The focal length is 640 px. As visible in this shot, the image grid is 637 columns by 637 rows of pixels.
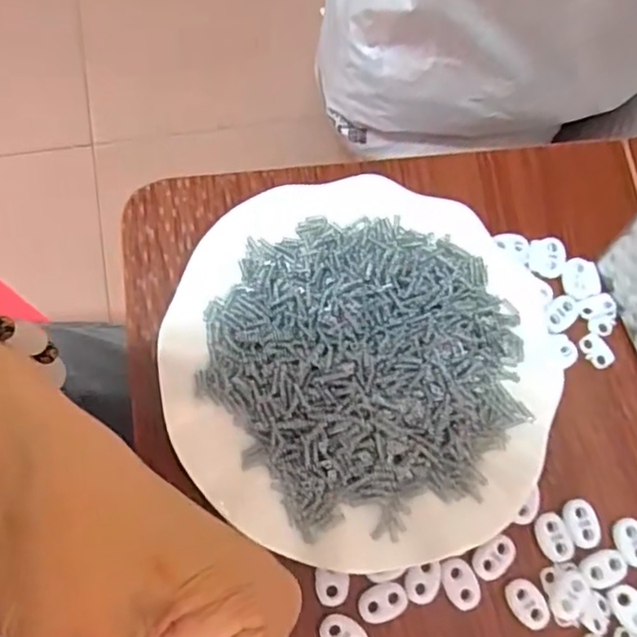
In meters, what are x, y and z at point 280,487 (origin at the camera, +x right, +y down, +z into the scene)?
(-0.018, 0.077, 0.291)

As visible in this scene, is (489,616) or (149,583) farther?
(489,616)

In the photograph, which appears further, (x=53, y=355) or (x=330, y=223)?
(x=330, y=223)

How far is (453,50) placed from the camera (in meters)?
0.650

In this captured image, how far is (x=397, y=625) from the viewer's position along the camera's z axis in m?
0.292

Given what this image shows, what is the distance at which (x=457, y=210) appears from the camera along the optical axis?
332 millimetres

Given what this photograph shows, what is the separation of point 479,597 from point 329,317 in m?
0.148

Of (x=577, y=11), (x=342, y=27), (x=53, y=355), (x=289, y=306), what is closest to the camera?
(x=53, y=355)

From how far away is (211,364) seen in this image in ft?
0.995

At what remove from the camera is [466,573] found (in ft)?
0.982

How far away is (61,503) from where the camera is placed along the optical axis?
0.149 m

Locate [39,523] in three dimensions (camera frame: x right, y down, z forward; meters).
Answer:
(-0.064, 0.047, 0.144)

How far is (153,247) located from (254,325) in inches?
2.99

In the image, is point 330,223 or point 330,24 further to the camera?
point 330,24

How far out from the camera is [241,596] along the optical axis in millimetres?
157

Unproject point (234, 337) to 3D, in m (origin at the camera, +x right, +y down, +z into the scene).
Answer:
(-0.041, 0.009, 0.309)

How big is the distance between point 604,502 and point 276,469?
0.543ft

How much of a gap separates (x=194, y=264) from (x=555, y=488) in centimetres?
20.7

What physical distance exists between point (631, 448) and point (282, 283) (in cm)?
20.0

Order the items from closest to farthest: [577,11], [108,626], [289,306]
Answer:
[108,626], [289,306], [577,11]

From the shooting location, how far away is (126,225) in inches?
13.31

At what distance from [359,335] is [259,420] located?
6.4cm

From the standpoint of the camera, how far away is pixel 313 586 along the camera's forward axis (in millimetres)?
293
